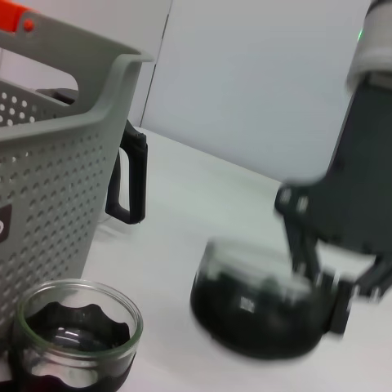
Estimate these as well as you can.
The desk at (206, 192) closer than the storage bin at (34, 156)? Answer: No.
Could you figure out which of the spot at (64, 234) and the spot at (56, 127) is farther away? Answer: spot at (64, 234)
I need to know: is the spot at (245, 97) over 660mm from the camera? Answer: Yes.
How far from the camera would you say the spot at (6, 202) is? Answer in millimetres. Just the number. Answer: 254
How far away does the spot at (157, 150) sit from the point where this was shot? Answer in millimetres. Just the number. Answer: 836
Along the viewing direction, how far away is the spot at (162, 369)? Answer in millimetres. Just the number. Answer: 344
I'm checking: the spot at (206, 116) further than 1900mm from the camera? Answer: No.
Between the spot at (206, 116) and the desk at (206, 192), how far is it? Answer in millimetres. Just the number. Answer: 243
